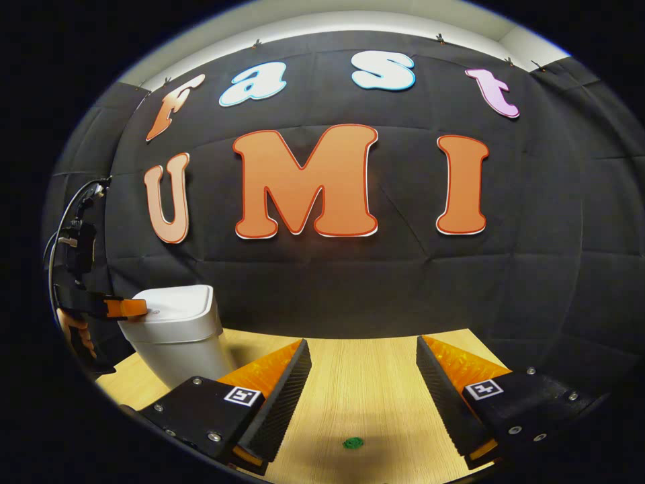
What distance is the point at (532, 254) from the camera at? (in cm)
46.2 cm
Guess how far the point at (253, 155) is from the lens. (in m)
0.524 m
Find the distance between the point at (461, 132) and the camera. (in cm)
44.3 cm
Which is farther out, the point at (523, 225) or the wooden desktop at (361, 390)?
the point at (523, 225)
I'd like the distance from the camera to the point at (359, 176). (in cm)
50.2 cm
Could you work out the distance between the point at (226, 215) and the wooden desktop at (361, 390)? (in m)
0.607 m
